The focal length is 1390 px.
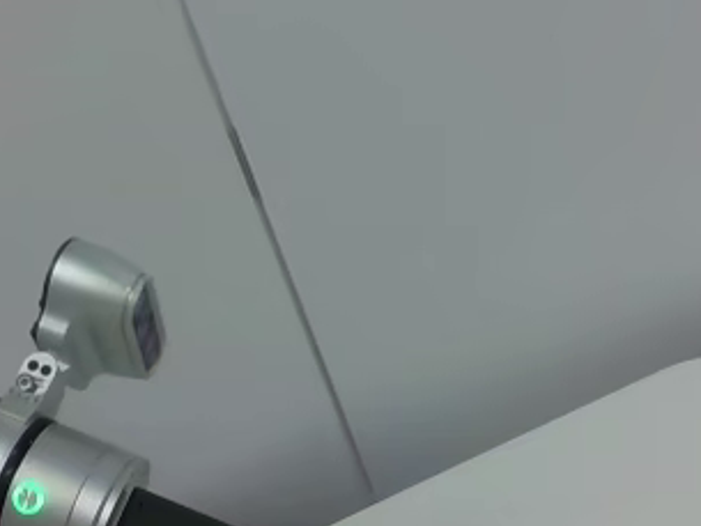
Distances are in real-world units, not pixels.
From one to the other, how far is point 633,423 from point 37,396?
1.163 feet

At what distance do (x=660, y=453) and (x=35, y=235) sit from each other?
1.206ft

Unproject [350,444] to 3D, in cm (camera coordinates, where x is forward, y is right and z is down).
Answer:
(88.1, 0.0, 11.5)

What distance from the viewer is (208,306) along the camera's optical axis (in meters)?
0.838

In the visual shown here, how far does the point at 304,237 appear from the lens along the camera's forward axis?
0.842m

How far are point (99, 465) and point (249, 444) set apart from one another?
301 millimetres

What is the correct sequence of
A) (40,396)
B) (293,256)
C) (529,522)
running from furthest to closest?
(293,256), (529,522), (40,396)

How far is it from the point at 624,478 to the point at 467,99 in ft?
0.810

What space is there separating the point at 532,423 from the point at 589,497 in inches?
6.83

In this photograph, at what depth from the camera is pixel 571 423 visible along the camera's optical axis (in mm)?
815

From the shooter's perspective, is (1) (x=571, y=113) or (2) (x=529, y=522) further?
(1) (x=571, y=113)

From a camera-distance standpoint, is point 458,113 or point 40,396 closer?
point 40,396

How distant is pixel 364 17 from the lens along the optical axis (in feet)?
2.679

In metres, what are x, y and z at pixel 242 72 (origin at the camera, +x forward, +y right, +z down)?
(0.809, -0.063, -0.112)

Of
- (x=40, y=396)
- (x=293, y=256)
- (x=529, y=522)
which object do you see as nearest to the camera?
(x=40, y=396)

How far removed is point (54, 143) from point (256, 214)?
0.418 feet

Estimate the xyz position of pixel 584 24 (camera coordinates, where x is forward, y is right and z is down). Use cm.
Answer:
(84.7, 14.0, -14.4)

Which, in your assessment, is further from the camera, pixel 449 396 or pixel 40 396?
pixel 449 396

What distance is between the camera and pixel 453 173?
853 mm

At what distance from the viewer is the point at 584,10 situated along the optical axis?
0.845m

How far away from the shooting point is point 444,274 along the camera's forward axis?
0.867 meters

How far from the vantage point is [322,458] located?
87.7cm

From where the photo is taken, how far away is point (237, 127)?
0.817 m
